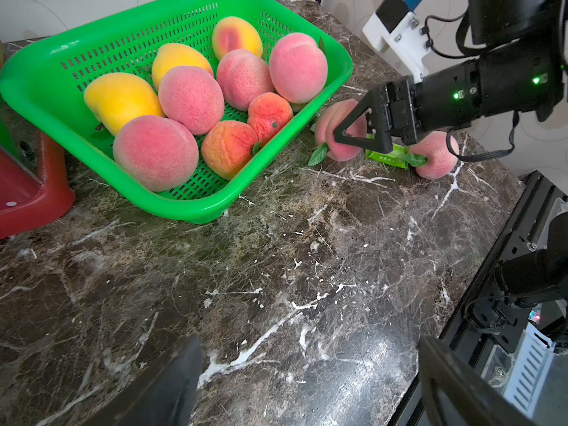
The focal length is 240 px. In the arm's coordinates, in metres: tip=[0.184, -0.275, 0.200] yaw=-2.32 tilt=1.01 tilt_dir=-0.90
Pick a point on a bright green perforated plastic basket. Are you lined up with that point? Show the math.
Bright green perforated plastic basket: pixel (197, 213)
Going straight down, the gripper lands at: (266, 354)
Gap right in the picture ~ -0.076 m
Gap up in the picture ~ 0.100 m
Picture right, in the arm's axes = (cos(yaw), sin(yaw)) = (cos(-2.32), sin(-2.32)) = (-0.681, -0.732)
Picture up, in the arm's axes = (-sin(yaw), cos(yaw)) = (0.732, -0.681)
Move = gap right * picture right + gap up * picture up = -0.076 * (-0.681, -0.732) + 0.100 * (0.732, -0.681) = (0.125, -0.012) m
New position = tip + move = (0.184, -0.275) + (0.125, -0.012) = (0.309, -0.287) m
Length of the move = sqrt(0.125**2 + (-0.012)**2) = 0.126 m
Lined up (within 0.02 m)? 0.126 >= 0.02, so no
